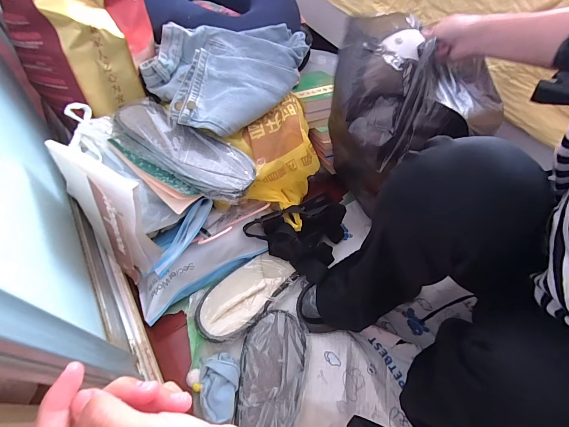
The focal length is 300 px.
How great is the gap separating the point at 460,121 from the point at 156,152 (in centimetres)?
50.9

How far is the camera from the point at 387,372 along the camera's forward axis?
1.783 feet

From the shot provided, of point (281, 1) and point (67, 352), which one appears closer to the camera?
point (67, 352)

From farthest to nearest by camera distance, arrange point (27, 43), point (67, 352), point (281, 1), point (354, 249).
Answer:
1. point (281, 1)
2. point (354, 249)
3. point (27, 43)
4. point (67, 352)

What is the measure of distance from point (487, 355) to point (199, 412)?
426 millimetres

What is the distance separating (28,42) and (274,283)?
0.569 metres

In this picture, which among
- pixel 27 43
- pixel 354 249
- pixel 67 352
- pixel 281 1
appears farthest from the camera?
pixel 281 1

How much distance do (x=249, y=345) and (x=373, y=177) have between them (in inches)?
14.73

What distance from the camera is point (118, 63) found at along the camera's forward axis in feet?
1.715

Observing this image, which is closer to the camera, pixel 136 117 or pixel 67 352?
pixel 67 352

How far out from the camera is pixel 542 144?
0.611m

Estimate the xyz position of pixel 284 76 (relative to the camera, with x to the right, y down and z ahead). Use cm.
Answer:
(0.0, -27.3, 59.8)

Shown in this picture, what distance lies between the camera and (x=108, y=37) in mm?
488

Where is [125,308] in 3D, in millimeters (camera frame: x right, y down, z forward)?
(-261, 155, 479)

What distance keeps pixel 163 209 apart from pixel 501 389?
1.583ft

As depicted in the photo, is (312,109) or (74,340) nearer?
(74,340)

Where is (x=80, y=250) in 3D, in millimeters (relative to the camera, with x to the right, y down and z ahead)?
(-321, 57, 457)

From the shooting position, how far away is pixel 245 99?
55.4 centimetres

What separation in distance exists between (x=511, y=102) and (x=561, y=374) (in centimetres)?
63.6

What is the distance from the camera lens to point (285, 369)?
0.512 m

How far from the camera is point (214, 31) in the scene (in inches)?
24.22

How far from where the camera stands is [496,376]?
22.0 cm

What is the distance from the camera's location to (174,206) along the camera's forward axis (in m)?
0.493
